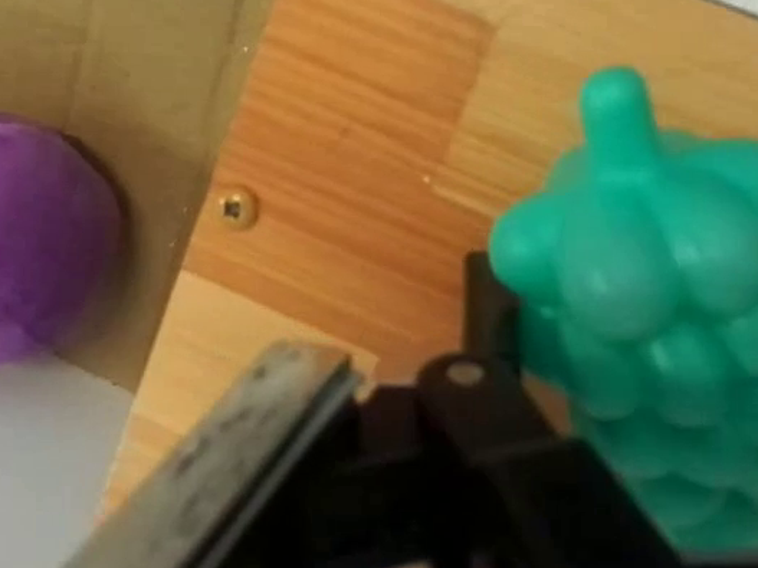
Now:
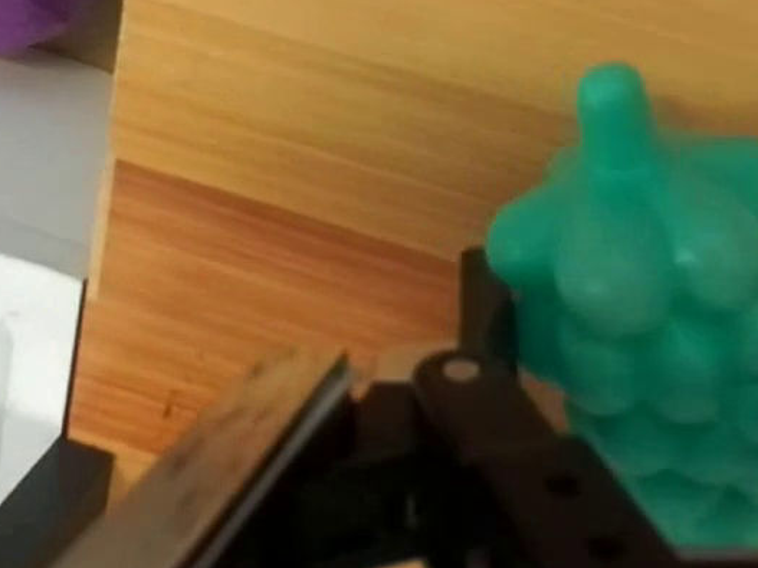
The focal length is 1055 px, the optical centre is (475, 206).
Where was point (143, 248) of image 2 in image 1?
out of view
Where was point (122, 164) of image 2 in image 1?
hidden
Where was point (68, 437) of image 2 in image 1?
out of view
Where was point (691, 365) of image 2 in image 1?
moved
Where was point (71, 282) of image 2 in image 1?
out of view
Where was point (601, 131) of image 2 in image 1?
moved
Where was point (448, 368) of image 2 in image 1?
on the gripper
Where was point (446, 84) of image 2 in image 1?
hidden
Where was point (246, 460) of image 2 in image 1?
on the gripper
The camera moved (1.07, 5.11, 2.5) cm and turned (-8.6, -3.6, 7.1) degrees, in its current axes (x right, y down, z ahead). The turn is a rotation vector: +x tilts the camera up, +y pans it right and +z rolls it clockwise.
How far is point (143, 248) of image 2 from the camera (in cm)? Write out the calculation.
In image 1: out of view, so can't triangulate
Depth by eye ≈ 19.3 cm
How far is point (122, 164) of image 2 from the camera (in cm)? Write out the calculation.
In image 1: hidden, so can't triangulate
Depth by eye ≈ 18.8 cm
